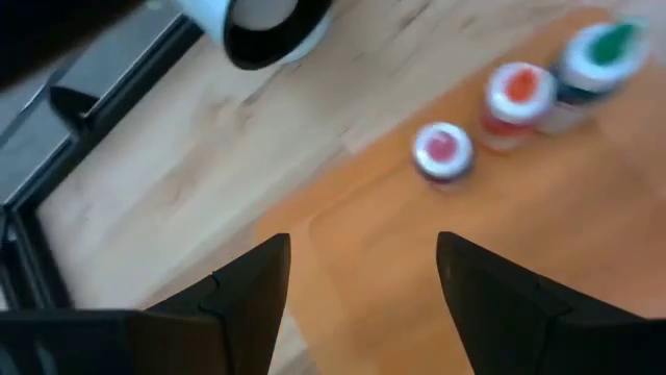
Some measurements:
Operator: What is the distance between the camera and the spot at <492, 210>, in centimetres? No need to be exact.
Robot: 26 cm.
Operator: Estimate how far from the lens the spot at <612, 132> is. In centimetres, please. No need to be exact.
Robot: 23 cm.
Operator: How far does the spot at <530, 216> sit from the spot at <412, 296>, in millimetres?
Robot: 108 mm.
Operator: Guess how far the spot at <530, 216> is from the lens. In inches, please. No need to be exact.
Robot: 10 in.
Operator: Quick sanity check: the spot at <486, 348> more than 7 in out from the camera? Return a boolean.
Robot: False
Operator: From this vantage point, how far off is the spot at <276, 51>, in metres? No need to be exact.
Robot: 0.24 m.
